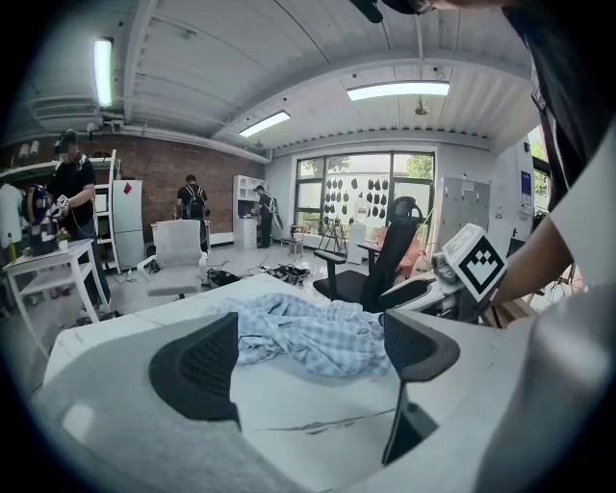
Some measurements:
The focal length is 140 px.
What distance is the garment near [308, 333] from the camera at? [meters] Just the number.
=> 0.2
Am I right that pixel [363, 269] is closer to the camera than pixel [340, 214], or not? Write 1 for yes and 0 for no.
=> 1
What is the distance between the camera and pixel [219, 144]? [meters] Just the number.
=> 2.7
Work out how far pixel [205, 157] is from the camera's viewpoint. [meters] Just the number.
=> 2.8
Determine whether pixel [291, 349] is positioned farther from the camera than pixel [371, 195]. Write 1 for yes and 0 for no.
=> 0
